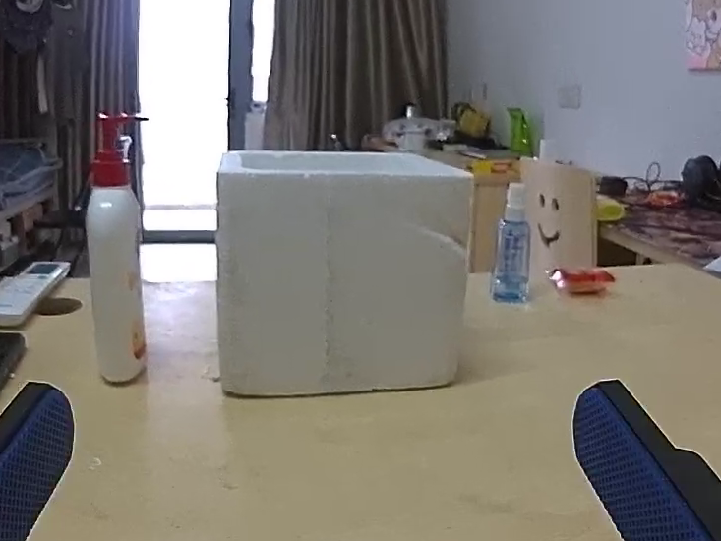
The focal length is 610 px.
- Compared with the white lotion bottle located at column 116, row 282, is the small red packet located at column 583, row 279 further right or left in the photo?
- Right.
- When the white foam box located at column 342, row 272 is moved to the small blue spray bottle located at column 511, row 248, does it go right or left in the photo?
- Right.
- In this wrist-camera image, is the small red packet located at column 583, row 279 farther from the camera than the white lotion bottle located at column 116, row 282 or closer to it?
- Farther.
- Looking at the picture, would you say the white remote located at column 25, row 292 is left or right of the small red packet located at column 583, row 279?
- Left.
- Based on the image, is the white foam box located at column 342, row 272 less than 7.3 centimetres across? Return a boolean.
- False
- Answer farther or closer: relative to the camera, which way must the white foam box located at column 342, row 272 move to reach the small red packet located at column 583, row 279?
- Farther.
- When the small blue spray bottle located at column 511, row 248 is the comparison point, does the white foam box located at column 342, row 272 sit farther from the camera or closer to it?
- Closer.
